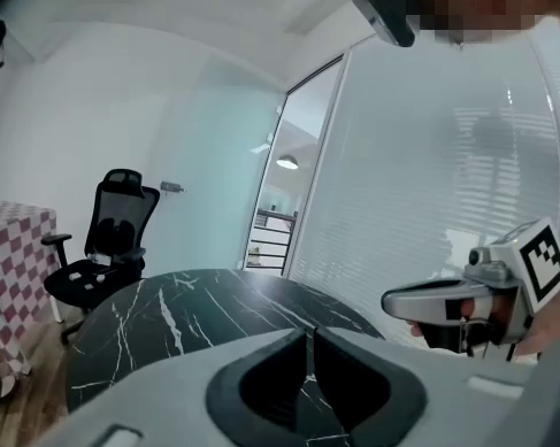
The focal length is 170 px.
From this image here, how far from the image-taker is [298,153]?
2.58 meters

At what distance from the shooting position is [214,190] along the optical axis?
167.2 centimetres

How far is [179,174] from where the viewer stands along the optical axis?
59.14 inches

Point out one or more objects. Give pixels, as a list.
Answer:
- black office chair (106,247)

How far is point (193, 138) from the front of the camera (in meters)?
1.50

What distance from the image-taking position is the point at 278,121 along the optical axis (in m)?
1.84

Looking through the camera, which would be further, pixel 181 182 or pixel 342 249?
pixel 181 182

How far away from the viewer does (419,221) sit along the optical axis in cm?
48.8

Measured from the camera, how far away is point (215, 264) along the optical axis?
1.78m

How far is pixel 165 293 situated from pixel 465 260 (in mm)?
911

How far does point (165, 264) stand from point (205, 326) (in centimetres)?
149.3

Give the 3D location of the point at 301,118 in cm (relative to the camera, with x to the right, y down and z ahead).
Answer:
(24.0, -136.7, 211.7)

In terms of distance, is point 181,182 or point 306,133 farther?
point 306,133

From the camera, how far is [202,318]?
39.9 centimetres

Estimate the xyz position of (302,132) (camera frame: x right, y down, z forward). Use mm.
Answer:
(294, -1320, 2396)

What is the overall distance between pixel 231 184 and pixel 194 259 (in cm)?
81.9

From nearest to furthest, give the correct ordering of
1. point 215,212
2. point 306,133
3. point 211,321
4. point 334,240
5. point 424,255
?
point 211,321
point 424,255
point 334,240
point 215,212
point 306,133

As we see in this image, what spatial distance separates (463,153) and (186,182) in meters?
1.86
